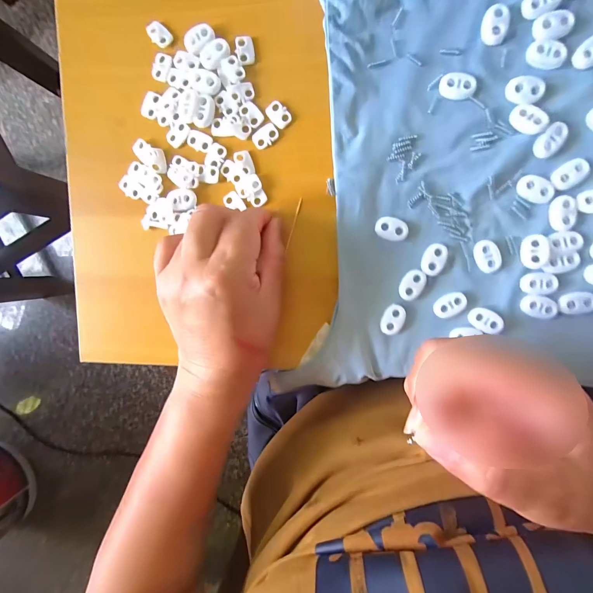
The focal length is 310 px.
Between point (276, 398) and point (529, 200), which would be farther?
point (276, 398)

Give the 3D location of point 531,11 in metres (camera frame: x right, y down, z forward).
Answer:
(0.147, -0.179, 0.193)

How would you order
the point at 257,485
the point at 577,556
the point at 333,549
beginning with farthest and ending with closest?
the point at 257,485, the point at 333,549, the point at 577,556

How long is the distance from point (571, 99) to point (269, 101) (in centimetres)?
19.8

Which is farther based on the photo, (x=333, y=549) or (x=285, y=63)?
(x=285, y=63)

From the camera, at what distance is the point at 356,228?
0.709ft

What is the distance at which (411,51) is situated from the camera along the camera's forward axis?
0.206 m

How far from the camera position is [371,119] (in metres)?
0.212

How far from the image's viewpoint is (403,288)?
21.7 centimetres

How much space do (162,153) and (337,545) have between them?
289 mm

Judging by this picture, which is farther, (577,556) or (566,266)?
(566,266)

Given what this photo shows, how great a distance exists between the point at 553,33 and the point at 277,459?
14.85 inches

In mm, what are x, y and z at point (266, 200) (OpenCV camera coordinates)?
(-22, -71, 227)

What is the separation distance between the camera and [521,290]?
0.689ft

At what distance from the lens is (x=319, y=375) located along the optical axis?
9.15 inches

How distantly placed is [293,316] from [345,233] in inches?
2.90

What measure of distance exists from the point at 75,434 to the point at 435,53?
125.3cm

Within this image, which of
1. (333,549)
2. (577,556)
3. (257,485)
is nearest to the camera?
(577,556)

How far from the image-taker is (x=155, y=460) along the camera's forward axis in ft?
0.704

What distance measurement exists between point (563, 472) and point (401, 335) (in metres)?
0.114

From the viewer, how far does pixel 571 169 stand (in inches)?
7.81

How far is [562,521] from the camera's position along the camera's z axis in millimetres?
126

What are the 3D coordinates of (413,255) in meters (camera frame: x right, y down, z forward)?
(0.082, -0.029, 0.216)
